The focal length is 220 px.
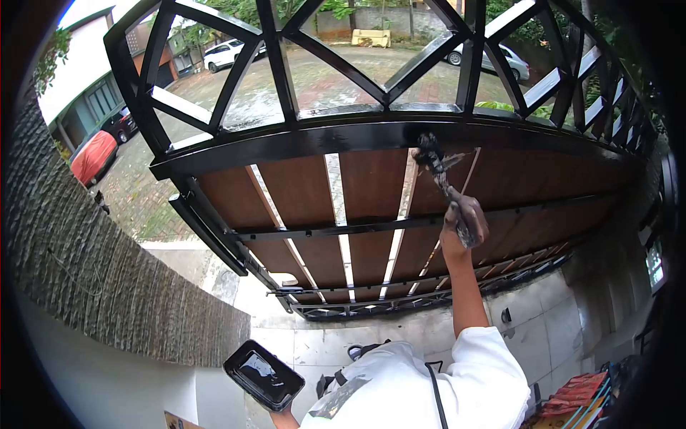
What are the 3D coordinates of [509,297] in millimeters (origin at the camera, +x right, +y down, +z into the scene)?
(1392, 733, 1293)

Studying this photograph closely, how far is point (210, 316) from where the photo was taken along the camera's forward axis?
0.991 m

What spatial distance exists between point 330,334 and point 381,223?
1.156 metres

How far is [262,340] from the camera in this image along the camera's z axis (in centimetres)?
135.9

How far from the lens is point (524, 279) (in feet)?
4.448

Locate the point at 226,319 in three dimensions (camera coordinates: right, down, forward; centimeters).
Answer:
(-73.3, 70.7, 113.6)

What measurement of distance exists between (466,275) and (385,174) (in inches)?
10.18

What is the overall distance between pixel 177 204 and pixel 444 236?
1.771 feet

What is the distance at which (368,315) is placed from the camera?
142.4 centimetres

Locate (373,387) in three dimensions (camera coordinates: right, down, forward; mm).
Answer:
(48, 260, 239)

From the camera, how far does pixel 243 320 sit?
1.368 m

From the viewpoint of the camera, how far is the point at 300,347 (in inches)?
51.20

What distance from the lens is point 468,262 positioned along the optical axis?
32.7 cm

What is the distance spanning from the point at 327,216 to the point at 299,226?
8.9 cm

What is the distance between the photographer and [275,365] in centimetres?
41.8

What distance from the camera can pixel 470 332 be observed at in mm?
302

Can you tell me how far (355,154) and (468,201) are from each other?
0.233 metres
